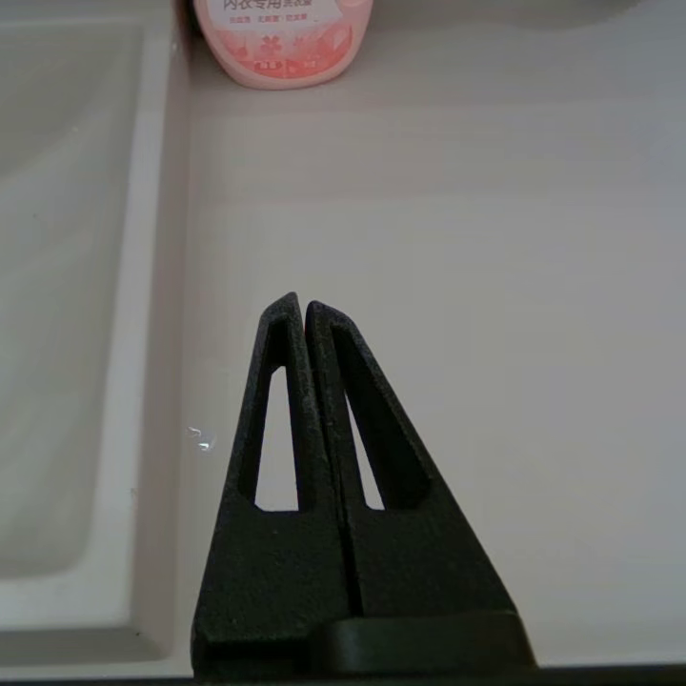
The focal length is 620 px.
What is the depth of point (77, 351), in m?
0.274
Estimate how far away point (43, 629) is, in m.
0.136
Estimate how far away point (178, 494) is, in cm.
21.2
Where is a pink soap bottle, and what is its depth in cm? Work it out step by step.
Pixel: (275, 39)
Edge pixels: (208, 45), (360, 45)
Size in pixels = 360 - 208 = 152 px
Actual size ~ 7.4 cm
Depth = focal length * actual size / size in pixels = 620 * 7.4 / 152 = 30.2 cm
